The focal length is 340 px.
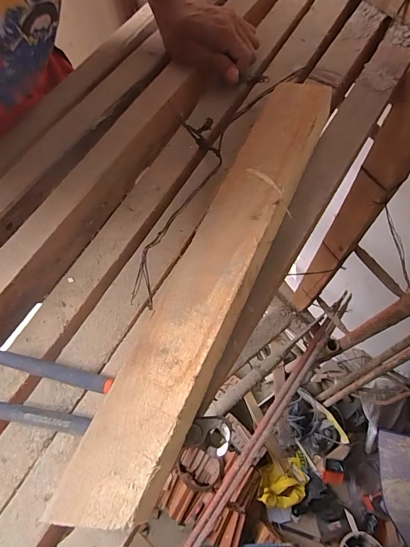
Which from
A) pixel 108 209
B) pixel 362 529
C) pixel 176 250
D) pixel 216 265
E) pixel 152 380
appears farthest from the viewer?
pixel 362 529

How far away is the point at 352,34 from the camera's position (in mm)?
413

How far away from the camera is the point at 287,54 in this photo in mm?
410

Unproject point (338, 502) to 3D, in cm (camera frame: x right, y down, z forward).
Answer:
(90.6, 155.7, 230.2)

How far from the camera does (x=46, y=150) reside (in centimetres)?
37.7

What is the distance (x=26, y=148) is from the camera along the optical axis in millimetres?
380

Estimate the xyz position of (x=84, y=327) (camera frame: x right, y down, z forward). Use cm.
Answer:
(-10.9, 4.9, 31.2)

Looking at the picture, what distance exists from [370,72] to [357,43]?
0.056 meters

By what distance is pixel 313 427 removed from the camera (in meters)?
2.371

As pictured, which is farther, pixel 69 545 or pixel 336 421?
pixel 336 421

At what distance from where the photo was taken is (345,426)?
2.463m

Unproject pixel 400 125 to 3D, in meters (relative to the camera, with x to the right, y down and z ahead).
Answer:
(0.241, -0.182, 0.420)

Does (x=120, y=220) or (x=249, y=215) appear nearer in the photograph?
(x=249, y=215)

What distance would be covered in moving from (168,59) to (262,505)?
2772 mm

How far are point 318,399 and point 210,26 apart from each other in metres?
2.454

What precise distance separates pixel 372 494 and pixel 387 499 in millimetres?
120

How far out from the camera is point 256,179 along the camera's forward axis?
0.297 meters

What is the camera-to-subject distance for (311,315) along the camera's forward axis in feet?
3.760

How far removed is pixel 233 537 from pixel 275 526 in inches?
13.90

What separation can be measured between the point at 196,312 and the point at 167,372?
47 millimetres

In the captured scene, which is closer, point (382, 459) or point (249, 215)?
point (249, 215)

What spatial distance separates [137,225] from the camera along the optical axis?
35.7cm

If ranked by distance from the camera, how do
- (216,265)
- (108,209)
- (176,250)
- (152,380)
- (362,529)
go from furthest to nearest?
1. (362,529)
2. (108,209)
3. (176,250)
4. (216,265)
5. (152,380)
